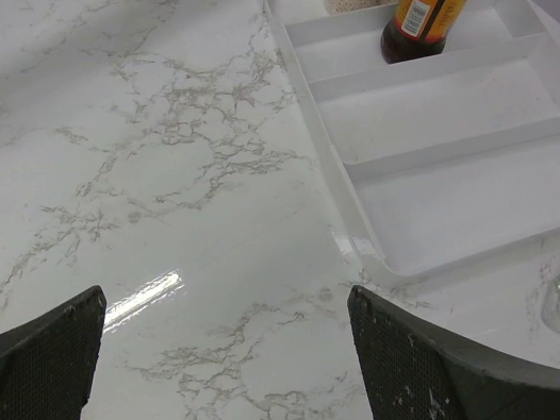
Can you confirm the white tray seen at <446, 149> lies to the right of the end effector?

Yes

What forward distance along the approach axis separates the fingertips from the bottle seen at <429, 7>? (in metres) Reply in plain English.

0.327 metres ahead.

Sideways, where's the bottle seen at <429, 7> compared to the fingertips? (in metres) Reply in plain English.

Around 0.188 metres right.

